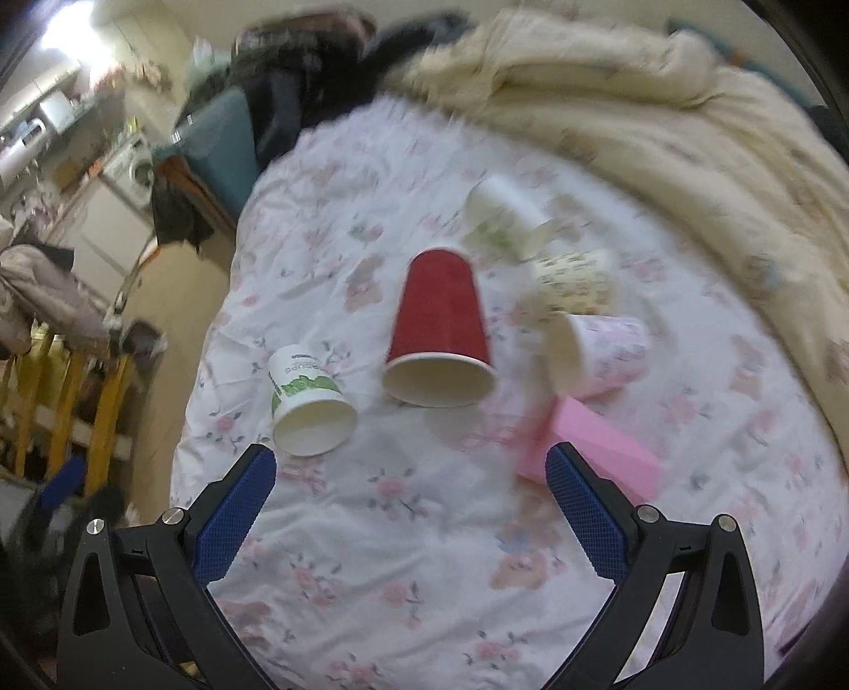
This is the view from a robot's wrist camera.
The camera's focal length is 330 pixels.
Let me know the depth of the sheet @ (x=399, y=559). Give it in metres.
roughly 0.223m

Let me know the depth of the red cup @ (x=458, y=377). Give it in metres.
roughly 0.241m

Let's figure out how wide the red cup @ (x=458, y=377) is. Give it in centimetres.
roughly 6.8cm

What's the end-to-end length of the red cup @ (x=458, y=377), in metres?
roughly 0.130m

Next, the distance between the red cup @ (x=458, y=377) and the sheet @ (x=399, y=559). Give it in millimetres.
roughly 153mm

